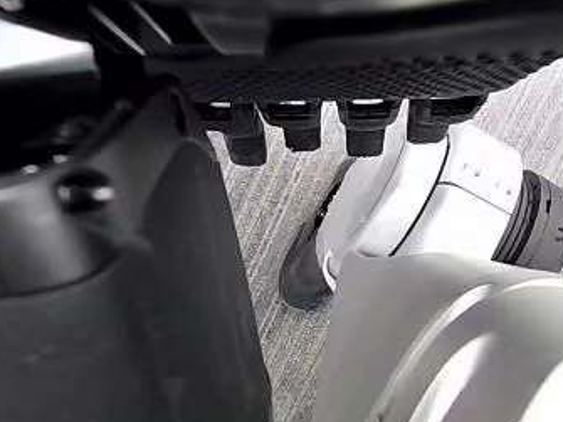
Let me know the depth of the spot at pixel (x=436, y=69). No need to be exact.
Around 3 inches

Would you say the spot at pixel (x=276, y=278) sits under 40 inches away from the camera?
Yes

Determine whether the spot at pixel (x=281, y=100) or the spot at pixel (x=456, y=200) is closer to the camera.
The spot at pixel (x=281, y=100)

